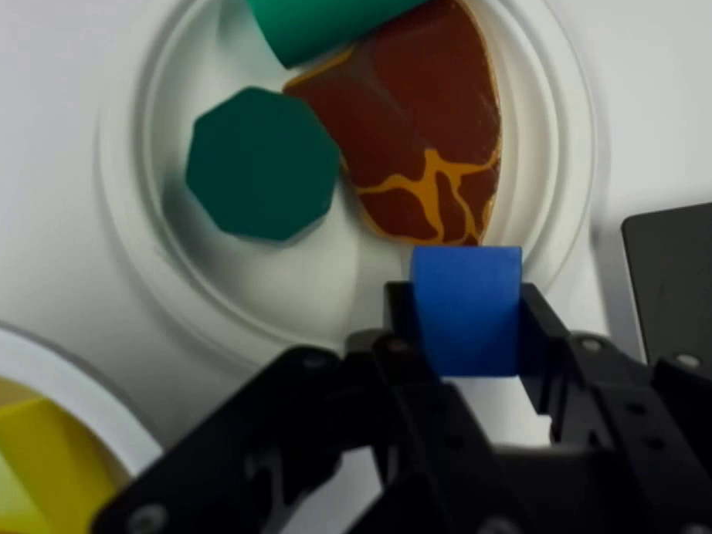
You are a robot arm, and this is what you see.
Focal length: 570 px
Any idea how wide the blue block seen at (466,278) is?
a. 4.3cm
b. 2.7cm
b.
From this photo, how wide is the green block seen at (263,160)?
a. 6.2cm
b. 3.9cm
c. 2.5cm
b.
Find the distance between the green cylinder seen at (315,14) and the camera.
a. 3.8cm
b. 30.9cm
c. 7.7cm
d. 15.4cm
d.
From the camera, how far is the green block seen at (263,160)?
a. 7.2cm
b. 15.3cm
b.
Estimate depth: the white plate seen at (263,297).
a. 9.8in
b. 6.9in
b.
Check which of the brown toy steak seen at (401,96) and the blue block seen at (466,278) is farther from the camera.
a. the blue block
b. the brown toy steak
b.
